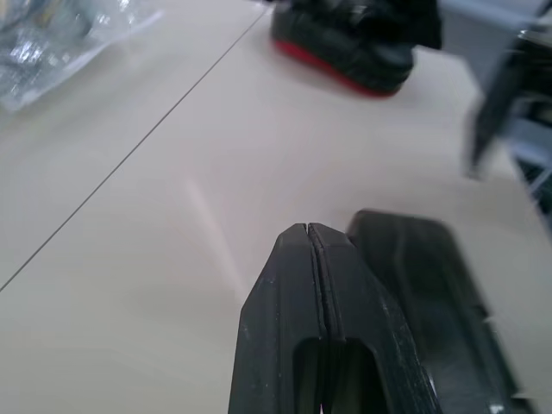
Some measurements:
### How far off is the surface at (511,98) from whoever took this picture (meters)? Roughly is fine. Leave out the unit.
0.17

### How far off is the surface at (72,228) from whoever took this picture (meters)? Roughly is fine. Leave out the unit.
0.23

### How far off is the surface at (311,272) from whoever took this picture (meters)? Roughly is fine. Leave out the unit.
0.07

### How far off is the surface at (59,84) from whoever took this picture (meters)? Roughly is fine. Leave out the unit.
0.33

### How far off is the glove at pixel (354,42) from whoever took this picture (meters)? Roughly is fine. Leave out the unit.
0.42

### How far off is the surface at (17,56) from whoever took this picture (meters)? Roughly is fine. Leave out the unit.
0.30

